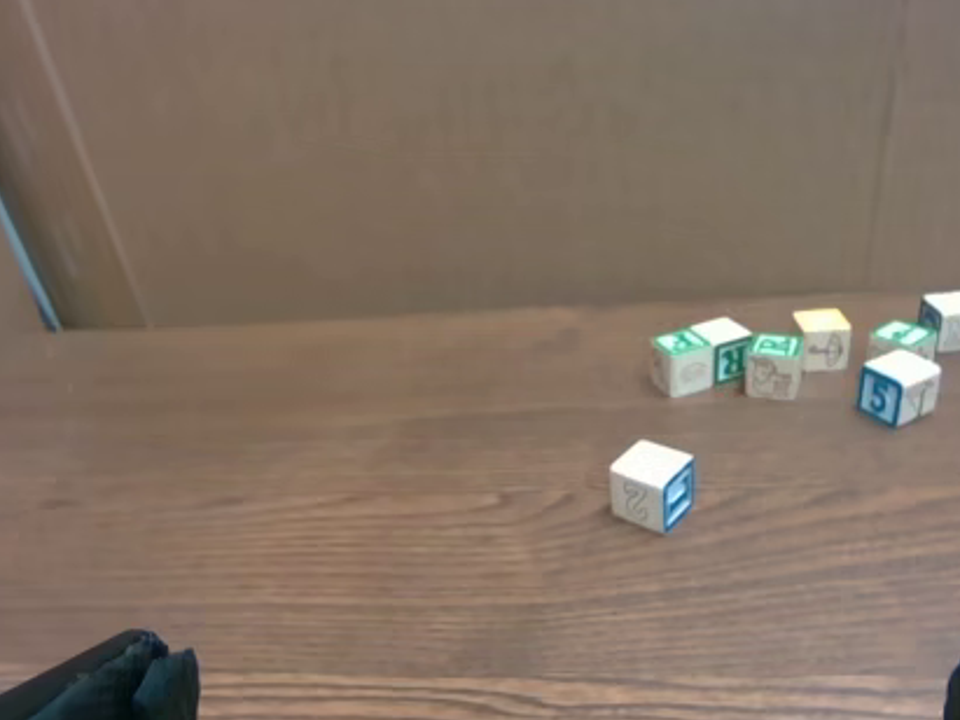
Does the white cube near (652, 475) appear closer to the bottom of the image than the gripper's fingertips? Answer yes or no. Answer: no
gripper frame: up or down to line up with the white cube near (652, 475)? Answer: down
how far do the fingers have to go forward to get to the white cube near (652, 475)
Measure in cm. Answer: approx. 23.7cm
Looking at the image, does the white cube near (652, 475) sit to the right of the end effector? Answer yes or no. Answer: yes
